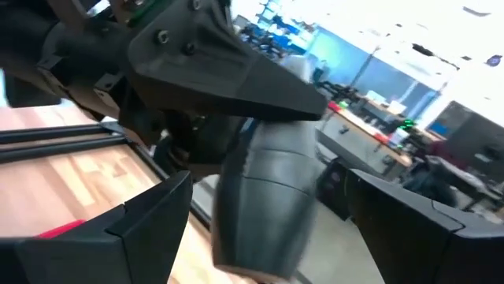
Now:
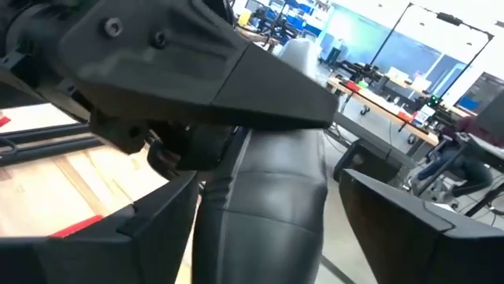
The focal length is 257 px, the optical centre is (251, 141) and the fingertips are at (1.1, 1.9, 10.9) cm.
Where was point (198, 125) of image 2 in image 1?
[205, 126]
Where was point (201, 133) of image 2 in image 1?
[206, 133]
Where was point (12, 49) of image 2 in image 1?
[48, 53]
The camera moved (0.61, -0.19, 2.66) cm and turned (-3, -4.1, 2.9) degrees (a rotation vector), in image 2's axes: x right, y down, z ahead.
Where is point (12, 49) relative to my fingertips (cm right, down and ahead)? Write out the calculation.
In image 1: (48, 53)
Lens distortion: small
Corrected for the turn = (48, 53) rotated by (3, 4.1, -2.9) degrees = (69, 52)
Parallax in x = 69 - 12 = 57 px
Pixels from centre = 69 - 251 = -182 px
Depth = (focal length * move right - pixels from centre * move ahead) / parallax = (257 * 0.61 - (-182) * 2.66) / 57 = (156.77 - (-484.12)) / 57 = 640.89 / 57 = 11.2 cm
Right of the camera ≈ -10.6 cm
Down from the camera ≈ -4.1 cm
Offset = (right, down, depth) - fingertips = (-10.6, -4.1, 11.2) - (1.1, 1.9, 10.9) = (-11.7, -6.0, 0.3) cm
Would closing now pinch that exact spot? no
